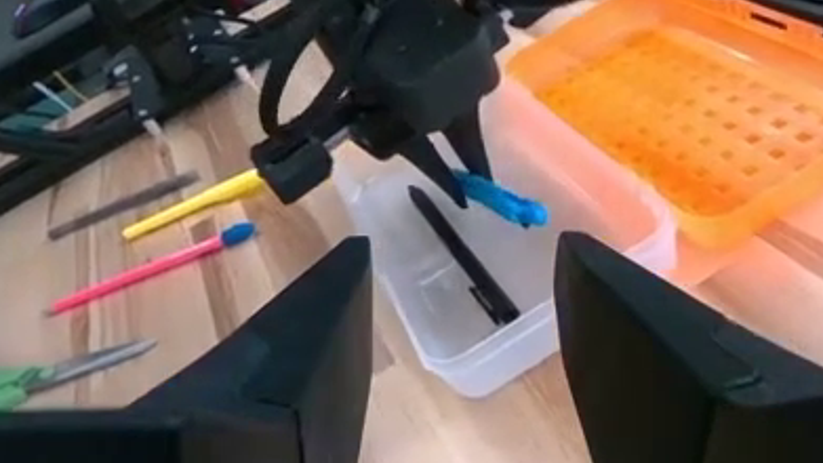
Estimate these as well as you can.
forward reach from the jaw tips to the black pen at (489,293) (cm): 20
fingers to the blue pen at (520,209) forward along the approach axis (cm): 22
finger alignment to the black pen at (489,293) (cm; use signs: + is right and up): +4, -14
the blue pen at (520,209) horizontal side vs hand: right
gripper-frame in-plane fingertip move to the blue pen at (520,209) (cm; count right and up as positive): +5, -10
